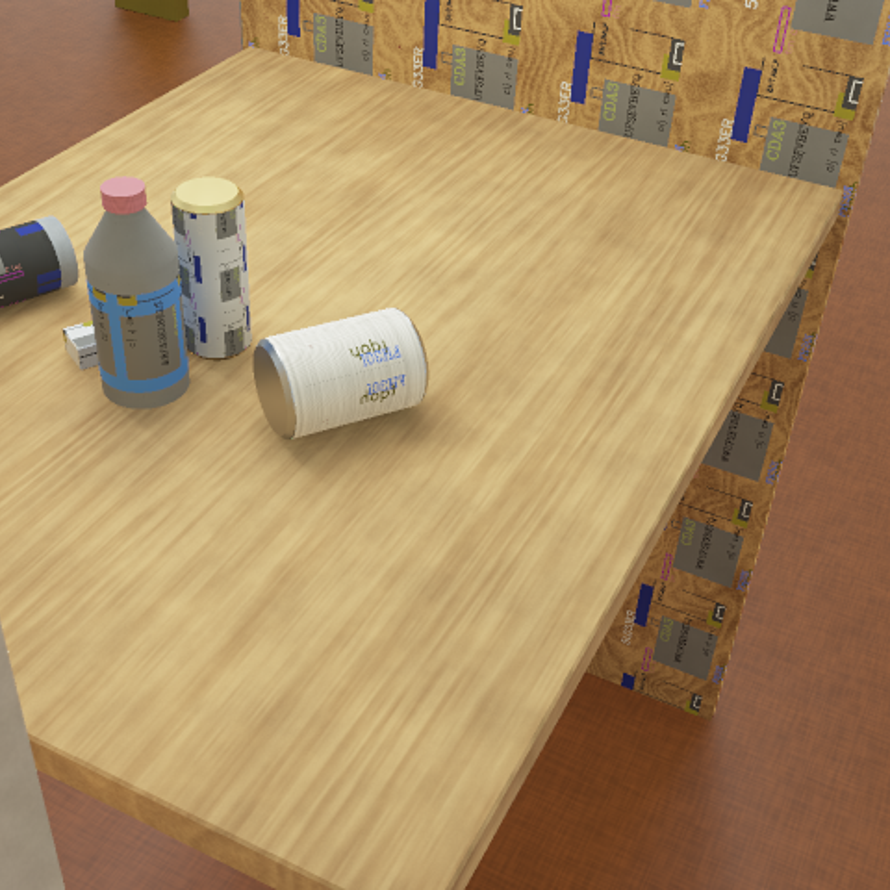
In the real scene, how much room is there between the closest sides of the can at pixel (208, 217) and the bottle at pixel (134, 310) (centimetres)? 1.4
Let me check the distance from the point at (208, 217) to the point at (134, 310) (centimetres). 8.7
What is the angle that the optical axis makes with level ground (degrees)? 38
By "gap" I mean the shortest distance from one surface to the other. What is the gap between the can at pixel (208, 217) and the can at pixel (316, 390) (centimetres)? 6.0
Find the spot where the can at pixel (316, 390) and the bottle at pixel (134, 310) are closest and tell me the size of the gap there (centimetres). 5.7
